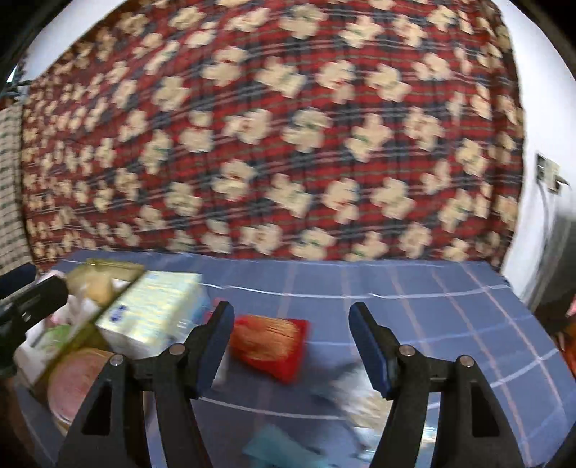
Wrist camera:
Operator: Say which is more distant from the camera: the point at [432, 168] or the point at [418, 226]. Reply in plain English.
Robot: Looking at the point at [432, 168] and the point at [418, 226], the one further back is the point at [418, 226].
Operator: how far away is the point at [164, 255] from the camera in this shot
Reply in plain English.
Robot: The distance from the camera to the point at [164, 255] comes out to 0.435 m.
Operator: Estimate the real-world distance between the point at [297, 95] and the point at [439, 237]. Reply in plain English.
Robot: The actual distance between the point at [297, 95] and the point at [439, 237] is close to 0.373 m.
